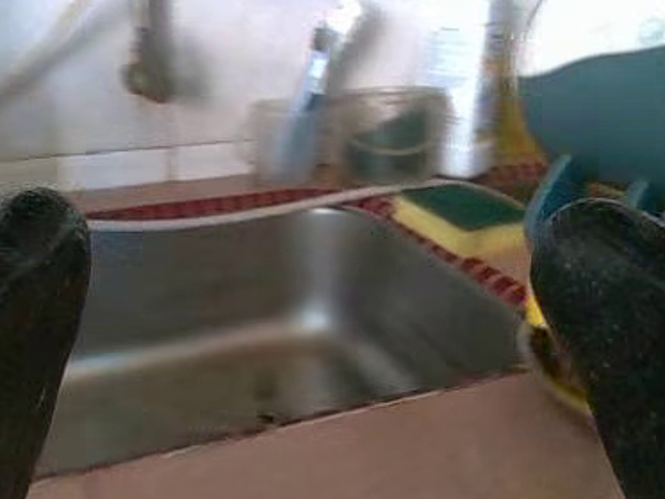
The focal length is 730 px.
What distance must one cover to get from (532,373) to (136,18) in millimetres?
458

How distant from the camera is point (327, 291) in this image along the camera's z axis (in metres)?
0.724

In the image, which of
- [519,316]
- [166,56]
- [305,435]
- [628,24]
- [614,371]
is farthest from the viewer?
[166,56]

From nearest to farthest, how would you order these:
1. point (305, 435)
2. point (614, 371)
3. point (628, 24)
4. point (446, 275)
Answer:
point (614, 371) < point (628, 24) < point (305, 435) < point (446, 275)

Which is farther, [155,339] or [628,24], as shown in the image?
[155,339]

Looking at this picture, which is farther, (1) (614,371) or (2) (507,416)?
(2) (507,416)

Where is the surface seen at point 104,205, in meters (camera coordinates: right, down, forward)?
(-0.211, -0.041, 0.649)

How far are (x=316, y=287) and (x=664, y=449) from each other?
0.646 m

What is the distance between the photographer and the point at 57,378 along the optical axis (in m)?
0.090

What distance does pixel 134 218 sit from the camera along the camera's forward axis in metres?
0.632

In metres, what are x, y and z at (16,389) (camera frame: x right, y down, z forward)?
(-0.033, 0.015, 0.075)

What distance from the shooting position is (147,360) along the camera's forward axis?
67.3 centimetres

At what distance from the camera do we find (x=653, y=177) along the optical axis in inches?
8.28

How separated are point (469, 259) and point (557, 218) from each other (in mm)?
483

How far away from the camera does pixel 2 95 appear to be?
0.616 m

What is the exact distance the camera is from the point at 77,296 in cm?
9.4

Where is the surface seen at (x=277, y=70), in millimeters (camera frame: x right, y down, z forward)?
(-57, -185, 724)

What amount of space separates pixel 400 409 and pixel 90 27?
448mm

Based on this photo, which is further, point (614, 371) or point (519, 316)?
point (519, 316)

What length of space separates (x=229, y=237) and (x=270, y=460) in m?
0.345

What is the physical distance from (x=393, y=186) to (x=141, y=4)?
28.8 centimetres

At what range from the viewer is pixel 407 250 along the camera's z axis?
2.077 ft

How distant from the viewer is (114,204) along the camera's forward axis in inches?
25.83
